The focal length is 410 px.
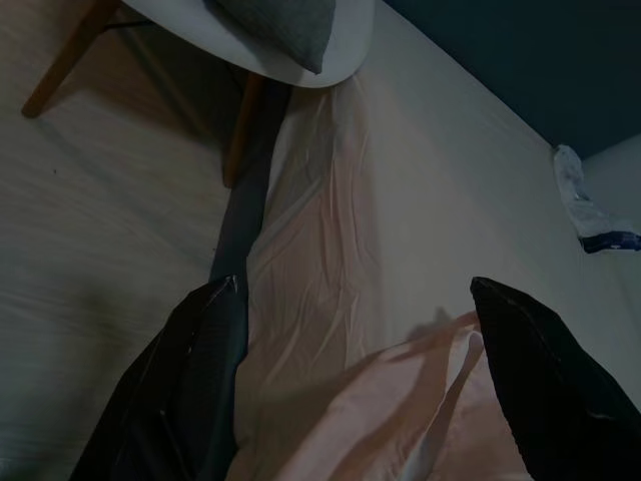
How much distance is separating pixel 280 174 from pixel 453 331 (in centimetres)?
39.4

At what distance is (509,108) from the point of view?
1.055 metres

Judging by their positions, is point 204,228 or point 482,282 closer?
point 482,282

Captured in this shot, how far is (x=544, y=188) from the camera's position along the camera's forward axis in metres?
0.973

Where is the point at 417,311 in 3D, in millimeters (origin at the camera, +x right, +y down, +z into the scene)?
(95, 85, 442)

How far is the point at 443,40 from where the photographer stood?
90.7 cm

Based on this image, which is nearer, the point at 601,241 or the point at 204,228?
the point at 204,228

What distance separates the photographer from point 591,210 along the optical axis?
1.055 meters

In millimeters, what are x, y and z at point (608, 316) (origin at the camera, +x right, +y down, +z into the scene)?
(597, 179, 873)

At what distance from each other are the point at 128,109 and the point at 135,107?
1.6 cm

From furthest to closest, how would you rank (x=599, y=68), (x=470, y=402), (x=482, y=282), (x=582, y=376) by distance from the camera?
1. (x=599, y=68)
2. (x=470, y=402)
3. (x=482, y=282)
4. (x=582, y=376)

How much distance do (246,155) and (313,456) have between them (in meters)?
0.679

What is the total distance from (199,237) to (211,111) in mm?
331

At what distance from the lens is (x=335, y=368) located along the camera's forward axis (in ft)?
1.328

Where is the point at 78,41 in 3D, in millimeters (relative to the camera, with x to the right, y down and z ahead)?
(-385, -291, 604)

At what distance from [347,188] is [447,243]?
6.29 inches

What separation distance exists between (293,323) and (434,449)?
0.208m

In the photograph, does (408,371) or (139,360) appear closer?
(139,360)

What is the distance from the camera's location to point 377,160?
0.536m

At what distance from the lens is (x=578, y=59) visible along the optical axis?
0.934 m

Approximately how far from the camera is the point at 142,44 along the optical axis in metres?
0.911

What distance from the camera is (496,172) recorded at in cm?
81.6

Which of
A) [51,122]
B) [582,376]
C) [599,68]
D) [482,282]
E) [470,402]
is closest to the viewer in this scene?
[582,376]
